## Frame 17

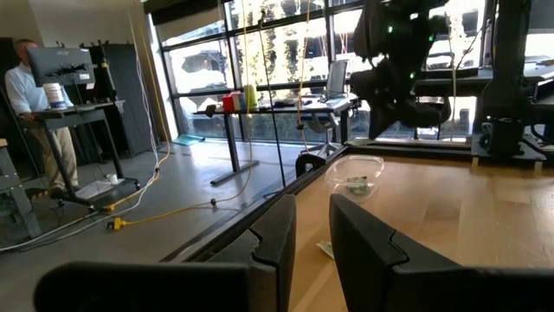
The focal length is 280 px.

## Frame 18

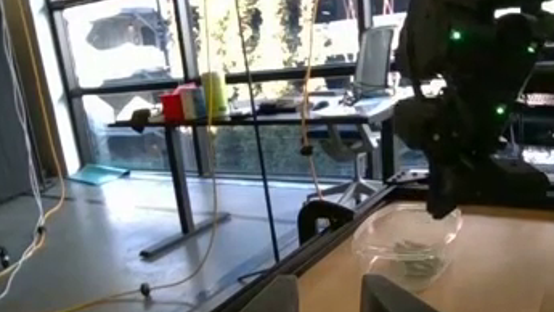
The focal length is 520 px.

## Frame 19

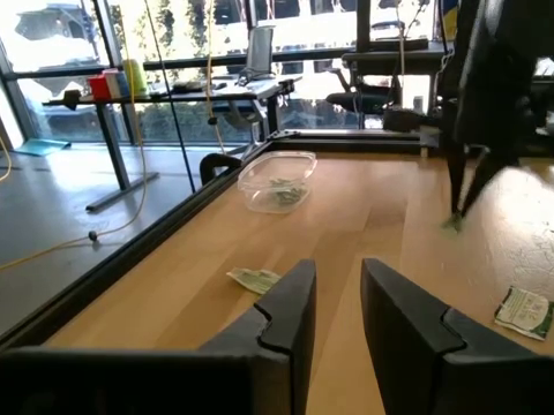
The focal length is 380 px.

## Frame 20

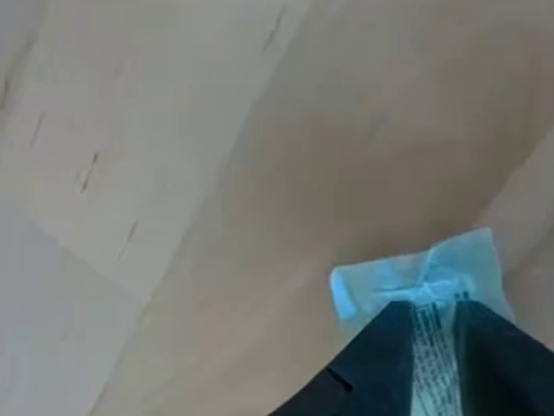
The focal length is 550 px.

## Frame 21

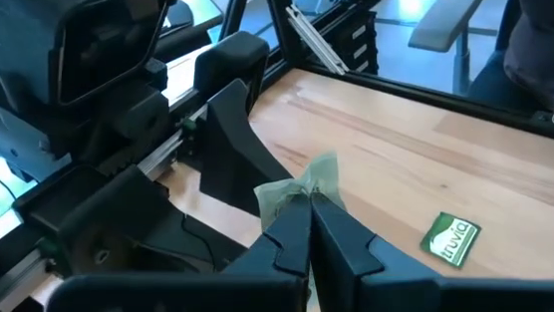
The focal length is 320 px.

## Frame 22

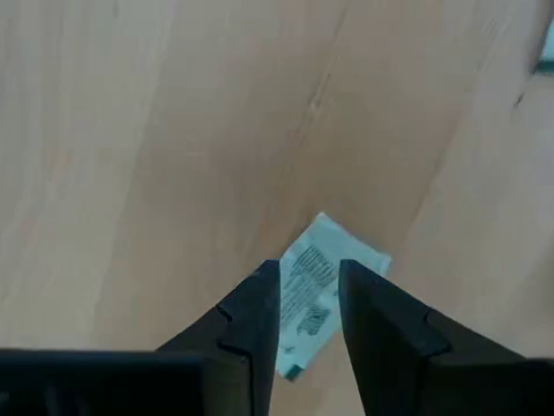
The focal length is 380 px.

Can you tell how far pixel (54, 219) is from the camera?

0.12 metres.

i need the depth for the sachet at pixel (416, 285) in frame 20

0.10 metres.

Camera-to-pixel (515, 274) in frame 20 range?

0.09 metres.

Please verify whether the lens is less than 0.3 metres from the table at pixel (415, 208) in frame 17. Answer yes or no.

No.

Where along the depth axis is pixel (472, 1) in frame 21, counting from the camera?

0.78 metres.

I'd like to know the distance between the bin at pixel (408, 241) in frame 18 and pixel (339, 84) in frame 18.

2.90 metres.

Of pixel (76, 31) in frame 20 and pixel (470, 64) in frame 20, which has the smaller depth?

Pixel (470, 64) in frame 20.

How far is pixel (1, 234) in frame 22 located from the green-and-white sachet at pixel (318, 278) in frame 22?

0.11 metres.

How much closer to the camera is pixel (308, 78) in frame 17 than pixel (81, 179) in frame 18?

1.19 metres.

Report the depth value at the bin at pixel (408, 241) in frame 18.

0.55 metres.

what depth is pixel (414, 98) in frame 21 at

0.48 metres.

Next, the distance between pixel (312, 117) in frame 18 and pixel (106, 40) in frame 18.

2.65 metres.

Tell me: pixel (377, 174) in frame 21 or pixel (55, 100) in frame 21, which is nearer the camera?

Pixel (55, 100) in frame 21.

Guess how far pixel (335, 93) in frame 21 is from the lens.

0.54 metres.

